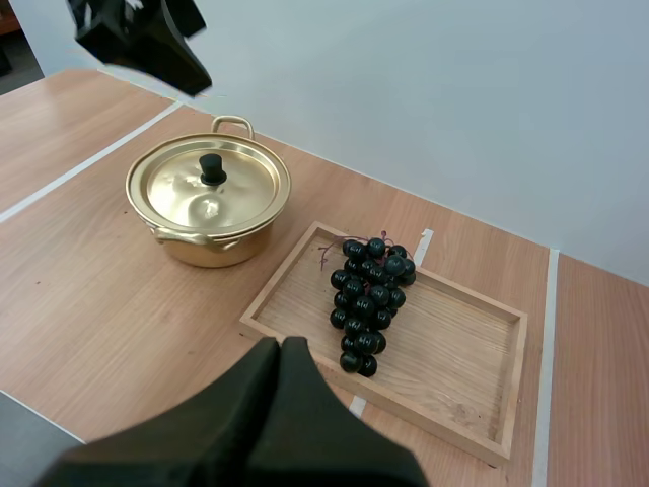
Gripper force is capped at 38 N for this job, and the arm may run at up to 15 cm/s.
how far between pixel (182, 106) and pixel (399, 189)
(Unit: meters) It's about 0.381 meters.
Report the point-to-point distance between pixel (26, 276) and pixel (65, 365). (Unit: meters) About 0.120 meters.
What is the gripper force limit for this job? 38 N
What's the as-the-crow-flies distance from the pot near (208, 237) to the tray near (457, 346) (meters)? About 0.270 meters.
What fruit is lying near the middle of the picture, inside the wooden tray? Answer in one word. Grapes
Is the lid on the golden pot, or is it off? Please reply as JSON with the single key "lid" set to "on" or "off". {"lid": "on"}
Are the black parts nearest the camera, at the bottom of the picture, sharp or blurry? Somewhat blurry
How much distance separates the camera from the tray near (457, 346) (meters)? Approximately 0.401 meters.
